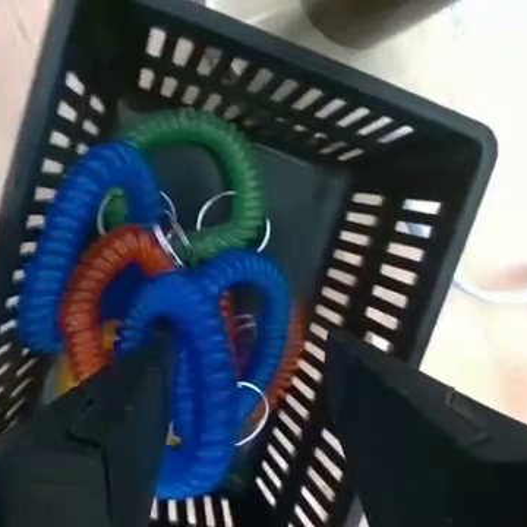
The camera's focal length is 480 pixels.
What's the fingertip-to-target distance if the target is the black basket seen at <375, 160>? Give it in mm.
That's about 77 millimeters.
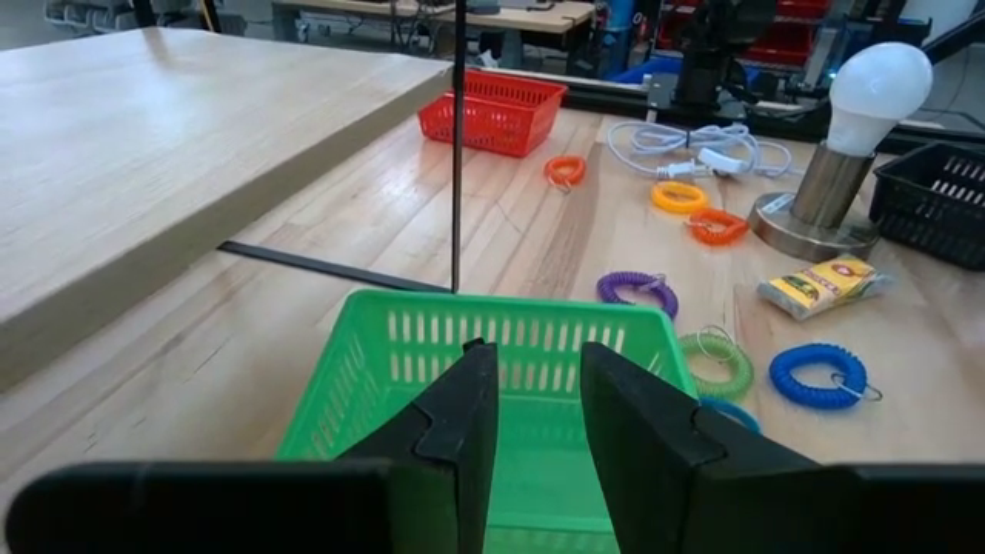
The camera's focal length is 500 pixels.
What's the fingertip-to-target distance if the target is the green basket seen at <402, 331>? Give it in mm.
That's about 151 millimeters.
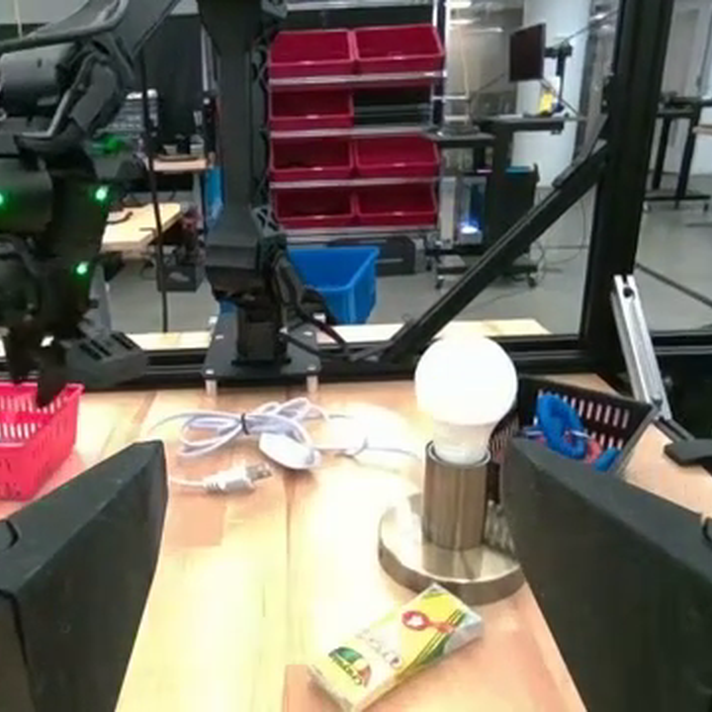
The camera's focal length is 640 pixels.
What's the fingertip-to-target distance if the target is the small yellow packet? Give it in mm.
That's about 276 millimeters.
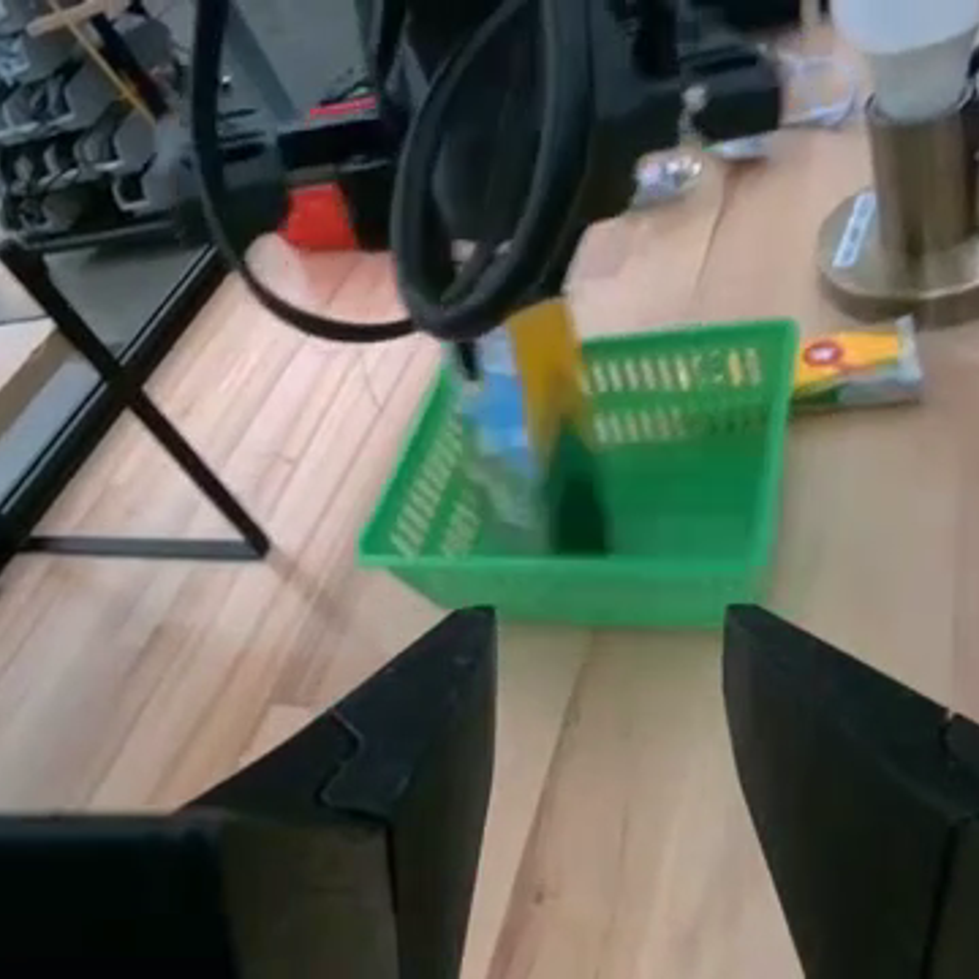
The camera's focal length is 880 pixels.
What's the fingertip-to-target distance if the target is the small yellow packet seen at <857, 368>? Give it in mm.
That's about 277 millimeters.
